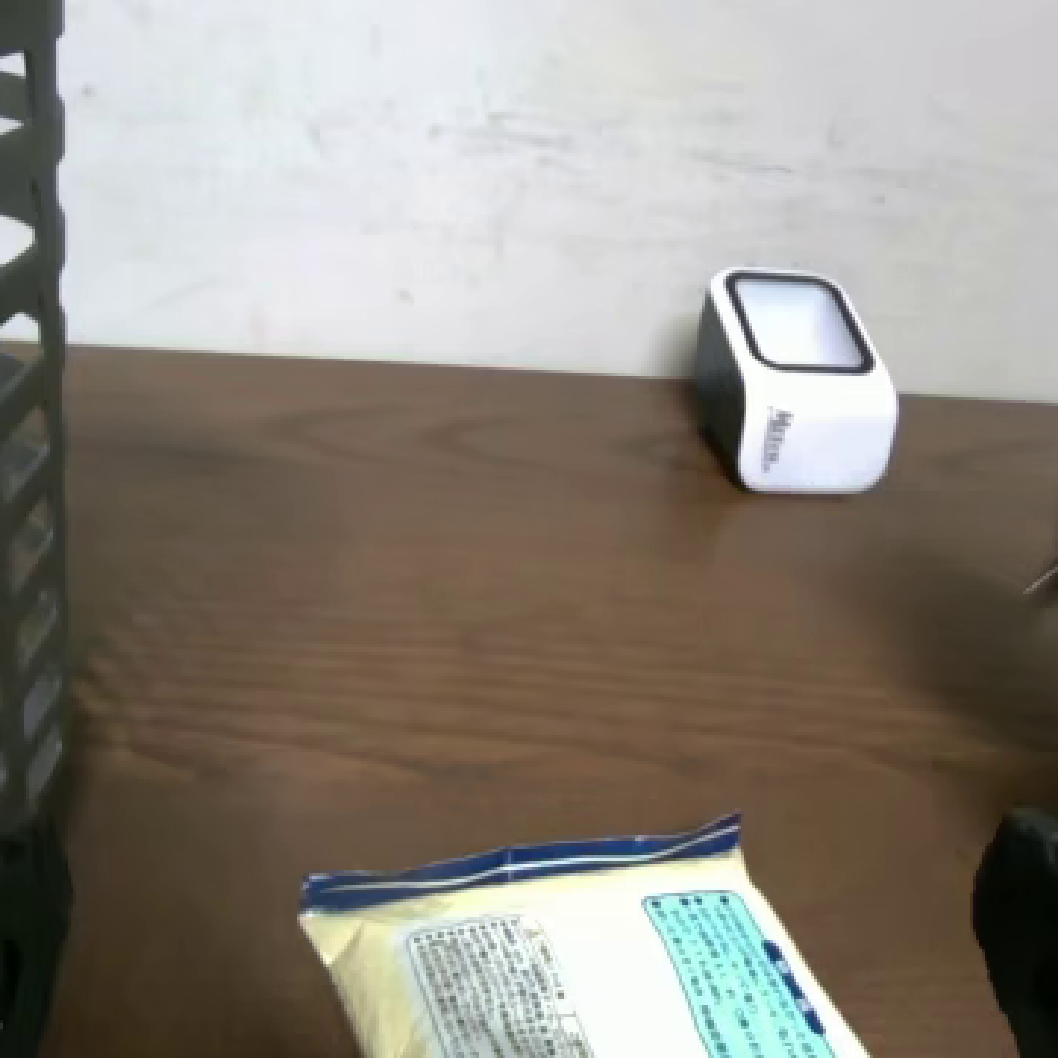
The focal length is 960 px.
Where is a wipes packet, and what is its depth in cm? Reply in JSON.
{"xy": [571, 950], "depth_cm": 27.3}
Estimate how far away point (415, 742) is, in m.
0.333
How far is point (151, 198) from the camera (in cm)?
52.2
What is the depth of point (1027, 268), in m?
0.595
